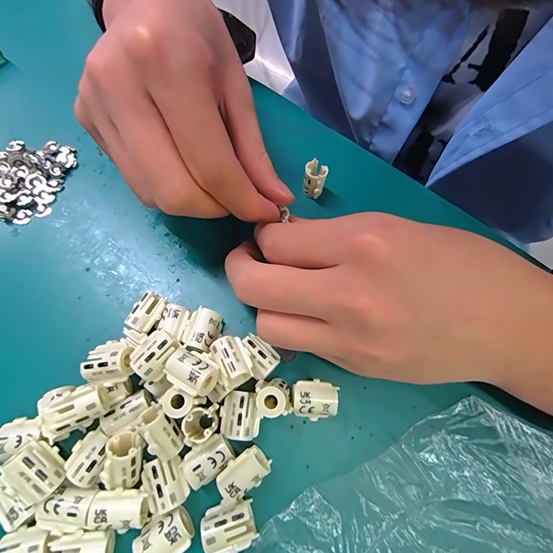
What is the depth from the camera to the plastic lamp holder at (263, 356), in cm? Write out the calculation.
Opposite edges: (242, 340), (272, 371)
True size parallel to the image plane: about 2.3 cm
Apparent size = sqrt((272 - 242)^2 + (371 - 340)^2) = 43 px
Focal length: about 320 px
Depth = focal length * true size / apparent size = 320 * 2.3 / 43 = 17.1 cm
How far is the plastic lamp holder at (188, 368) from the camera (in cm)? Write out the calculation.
Opposite edges: (168, 358), (215, 385)
True size parallel to the image plane: about 2.6 cm
Apparent size = sqrt((215 - 168)^2 + (385 - 358)^2) = 54 px
Depth = focal length * true size / apparent size = 320 * 2.6 / 54 = 15.4 cm
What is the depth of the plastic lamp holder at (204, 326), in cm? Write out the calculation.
Opposite edges: (212, 309), (195, 350)
True size parallel to the image plane: about 2.4 cm
Apparent size = sqrt((212 - 195)^2 + (350 - 309)^2) = 44 px
Depth = focal length * true size / apparent size = 320 * 2.4 / 44 = 17.5 cm
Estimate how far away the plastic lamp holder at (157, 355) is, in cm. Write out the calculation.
Opposite edges: (171, 335), (137, 374)
True size parallel to the image plane: about 2.5 cm
Apparent size = sqrt((171 - 137)^2 + (374 - 335)^2) = 52 px
Depth = focal length * true size / apparent size = 320 * 2.5 / 52 = 15.4 cm
